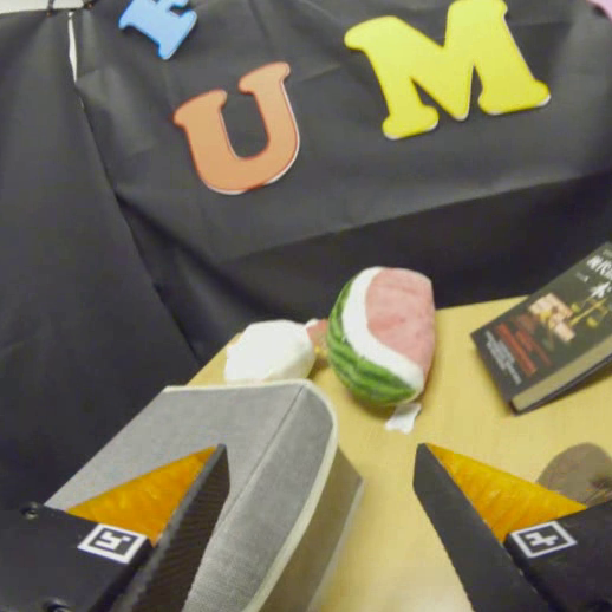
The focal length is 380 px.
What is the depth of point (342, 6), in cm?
62.0
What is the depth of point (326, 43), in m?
0.672
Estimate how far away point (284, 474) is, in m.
0.235
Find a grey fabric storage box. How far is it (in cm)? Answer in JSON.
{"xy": [298, 482], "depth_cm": 24.3}
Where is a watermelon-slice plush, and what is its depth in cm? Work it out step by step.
Location: (382, 325)
Edge pixels: (325, 336), (434, 336)
Size in pixels = 434 - 325 = 109 px
Actual size: about 14.3 cm
Depth = focal length * actual size / size in pixels = 380 * 14.3 / 109 = 49.9 cm
